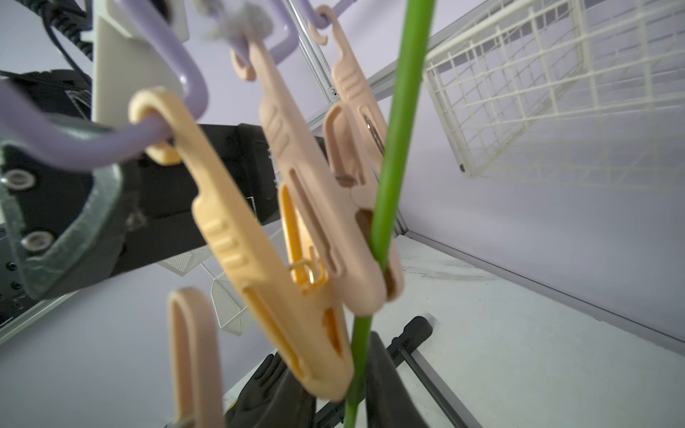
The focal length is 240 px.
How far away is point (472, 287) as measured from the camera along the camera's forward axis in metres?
0.46

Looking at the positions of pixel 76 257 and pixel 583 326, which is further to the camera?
pixel 583 326

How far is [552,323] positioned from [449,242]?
0.25 meters

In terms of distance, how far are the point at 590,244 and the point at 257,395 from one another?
1.995 ft

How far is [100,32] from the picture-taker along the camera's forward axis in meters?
0.10

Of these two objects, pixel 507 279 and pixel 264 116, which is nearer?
pixel 264 116

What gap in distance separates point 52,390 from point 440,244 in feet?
2.99

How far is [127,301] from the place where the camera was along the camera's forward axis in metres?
0.53

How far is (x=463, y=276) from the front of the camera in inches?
19.28

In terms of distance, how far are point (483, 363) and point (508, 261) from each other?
18.5cm

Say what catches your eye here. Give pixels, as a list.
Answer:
- clothespin (355,237)

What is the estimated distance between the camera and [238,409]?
483mm

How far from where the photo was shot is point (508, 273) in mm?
446

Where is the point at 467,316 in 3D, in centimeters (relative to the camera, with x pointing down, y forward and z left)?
(17.6, 42.2, -22.7)

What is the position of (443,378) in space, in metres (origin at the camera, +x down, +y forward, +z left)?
(0.241, 0.366, -0.161)

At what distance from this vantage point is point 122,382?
0.56m

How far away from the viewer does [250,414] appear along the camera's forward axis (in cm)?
45.6

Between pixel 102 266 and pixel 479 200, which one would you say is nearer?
pixel 102 266
